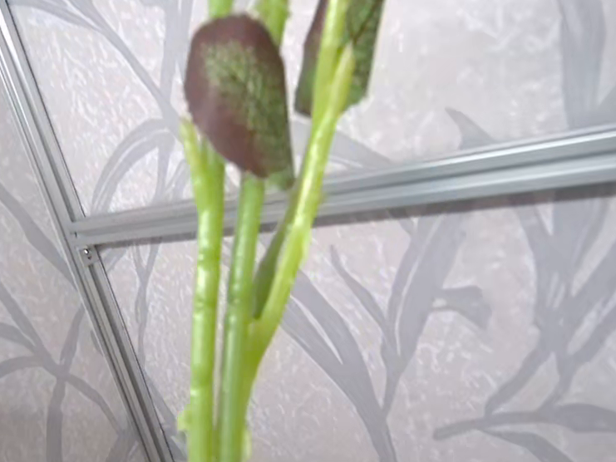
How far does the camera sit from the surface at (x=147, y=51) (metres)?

About 0.615 meters.

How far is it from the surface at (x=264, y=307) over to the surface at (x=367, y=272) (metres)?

About 0.493 meters.

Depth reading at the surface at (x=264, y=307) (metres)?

About 0.085 meters.

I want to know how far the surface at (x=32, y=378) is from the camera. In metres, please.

About 0.693 meters.

